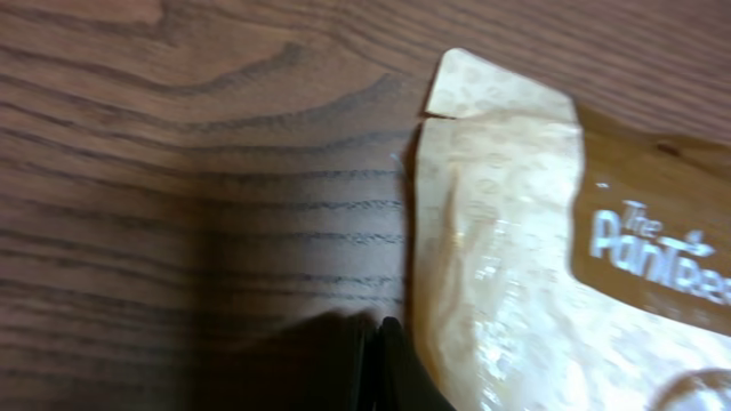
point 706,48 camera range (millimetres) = 139
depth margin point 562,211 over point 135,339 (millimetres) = 30
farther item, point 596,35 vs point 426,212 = point 596,35
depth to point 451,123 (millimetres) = 115
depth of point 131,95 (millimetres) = 100
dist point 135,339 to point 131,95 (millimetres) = 65
